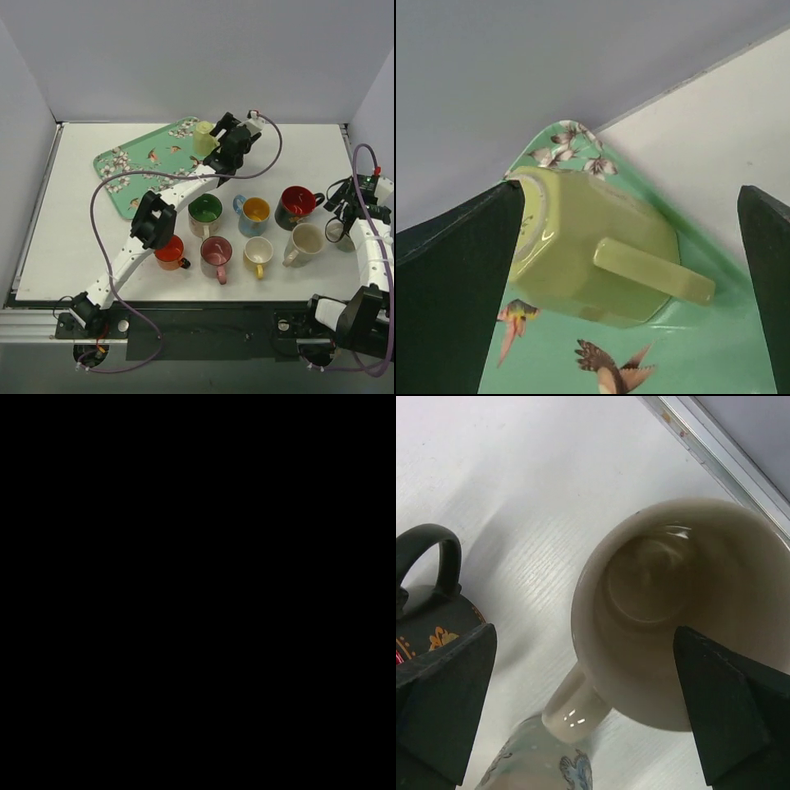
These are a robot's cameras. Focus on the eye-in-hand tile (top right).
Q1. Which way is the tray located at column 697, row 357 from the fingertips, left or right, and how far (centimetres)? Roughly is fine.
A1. right: 4 centimeters

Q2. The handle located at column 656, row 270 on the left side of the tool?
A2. no

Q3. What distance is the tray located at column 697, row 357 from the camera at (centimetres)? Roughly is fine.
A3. ~24 centimeters

